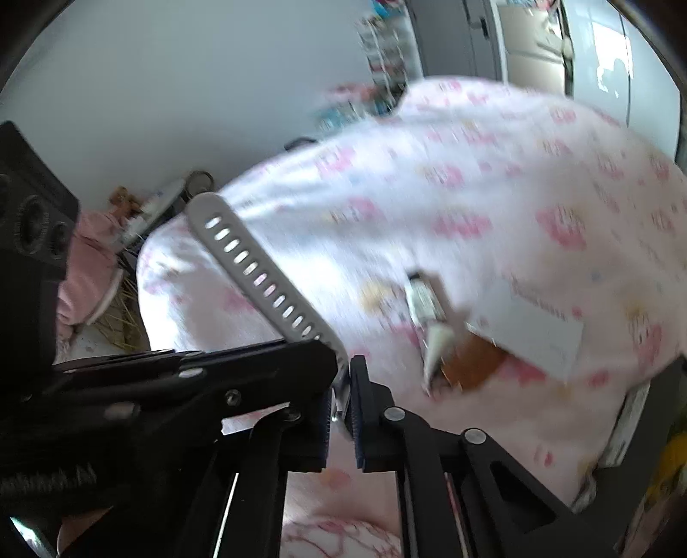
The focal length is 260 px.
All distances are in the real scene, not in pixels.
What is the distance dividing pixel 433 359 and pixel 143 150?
204.7 centimetres

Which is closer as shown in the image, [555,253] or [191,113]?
[555,253]

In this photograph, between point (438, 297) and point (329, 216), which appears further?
point (329, 216)

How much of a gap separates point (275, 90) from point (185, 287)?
6.086ft

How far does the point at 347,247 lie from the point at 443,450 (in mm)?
308

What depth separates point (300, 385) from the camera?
7.6 centimetres

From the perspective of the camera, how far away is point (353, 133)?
1.593ft

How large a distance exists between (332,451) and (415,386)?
10.6cm

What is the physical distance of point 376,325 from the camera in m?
0.303

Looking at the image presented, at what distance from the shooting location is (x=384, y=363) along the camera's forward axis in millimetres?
275

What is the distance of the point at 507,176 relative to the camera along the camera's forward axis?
15.01 inches

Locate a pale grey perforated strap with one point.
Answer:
(258, 275)

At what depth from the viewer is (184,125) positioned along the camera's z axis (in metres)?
1.312

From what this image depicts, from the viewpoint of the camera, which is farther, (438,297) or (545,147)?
(545,147)

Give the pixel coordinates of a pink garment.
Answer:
(86, 275)

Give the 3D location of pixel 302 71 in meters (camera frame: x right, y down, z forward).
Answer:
(-0.280, -1.679, 1.463)

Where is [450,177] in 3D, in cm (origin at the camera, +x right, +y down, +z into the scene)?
(20.8, -21.8, 43.3)

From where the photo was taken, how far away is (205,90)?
1.233m

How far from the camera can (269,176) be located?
52.1 cm
